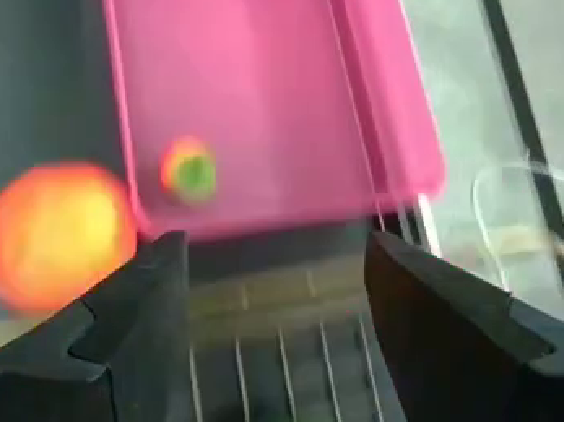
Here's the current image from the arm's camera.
How far does the orange sit to either side of the jaws? No need to be exact. Answer in a sentence.
The side-to-side move that centers the gripper on the orange is 9 cm to the left.

How far in front of the end effector tip, along its axis, is the orange? No need to be exact. Answer in a sentence.
Along where the gripper points, the separation between its tips and the orange is 12 cm.

